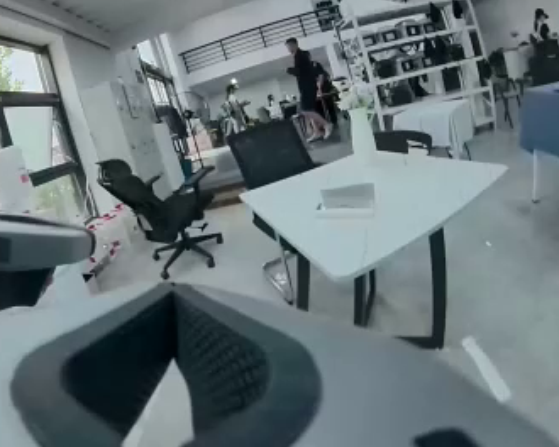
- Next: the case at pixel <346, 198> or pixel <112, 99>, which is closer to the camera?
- The case at pixel <346, 198>.
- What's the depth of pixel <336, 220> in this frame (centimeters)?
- 75.5cm.
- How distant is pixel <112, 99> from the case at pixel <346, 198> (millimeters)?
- 2544mm.
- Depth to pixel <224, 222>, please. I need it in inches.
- 113.0in.
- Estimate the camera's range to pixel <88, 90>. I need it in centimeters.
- 194.9cm.
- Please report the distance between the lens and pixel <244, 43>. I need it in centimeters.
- 418.1cm.
